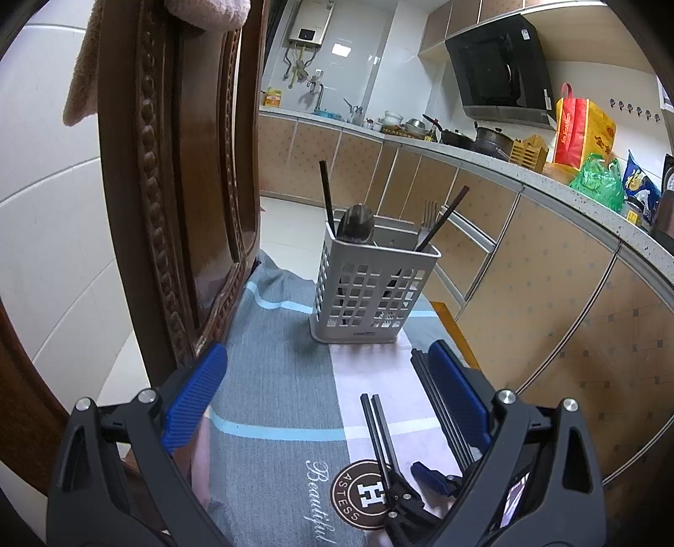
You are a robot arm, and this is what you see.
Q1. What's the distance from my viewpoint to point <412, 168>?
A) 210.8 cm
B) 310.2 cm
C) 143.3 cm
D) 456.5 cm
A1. C) 143.3 cm

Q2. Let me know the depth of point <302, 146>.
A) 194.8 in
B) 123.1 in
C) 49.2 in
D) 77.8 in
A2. D) 77.8 in

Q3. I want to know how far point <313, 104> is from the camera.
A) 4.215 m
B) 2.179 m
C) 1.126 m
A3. B) 2.179 m

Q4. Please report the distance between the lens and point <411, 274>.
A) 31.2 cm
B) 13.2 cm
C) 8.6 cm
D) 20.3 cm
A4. A) 31.2 cm

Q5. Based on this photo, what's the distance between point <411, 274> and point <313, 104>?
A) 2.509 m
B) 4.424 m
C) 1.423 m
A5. A) 2.509 m

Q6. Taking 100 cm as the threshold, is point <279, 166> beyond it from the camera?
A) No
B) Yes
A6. B) Yes

